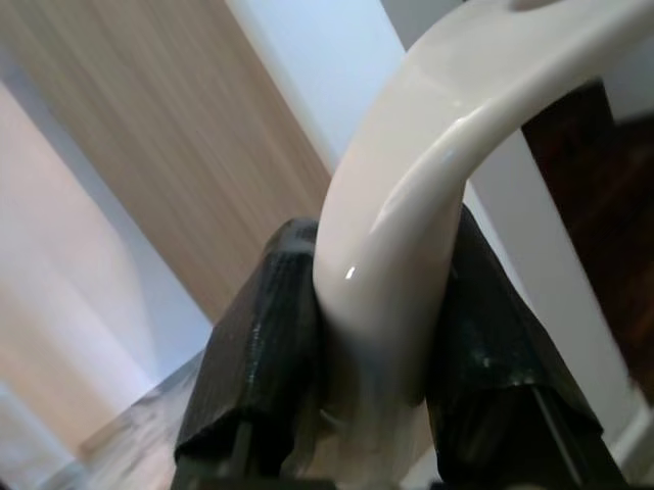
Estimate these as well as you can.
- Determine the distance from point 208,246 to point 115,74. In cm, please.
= 39.6
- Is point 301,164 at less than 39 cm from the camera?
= no
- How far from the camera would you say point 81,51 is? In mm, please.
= 822
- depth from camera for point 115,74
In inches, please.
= 33.0
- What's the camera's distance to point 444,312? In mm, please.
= 62
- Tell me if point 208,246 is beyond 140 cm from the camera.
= no
